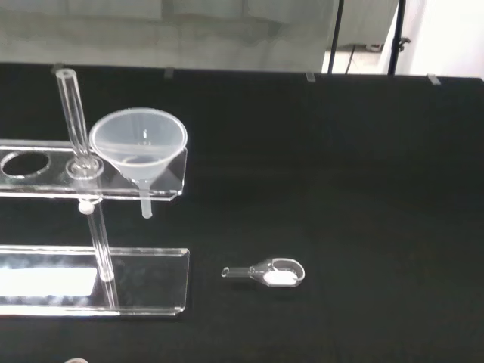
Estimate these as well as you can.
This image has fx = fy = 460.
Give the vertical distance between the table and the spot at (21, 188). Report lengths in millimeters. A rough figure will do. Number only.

179

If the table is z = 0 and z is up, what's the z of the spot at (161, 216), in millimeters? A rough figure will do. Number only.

0

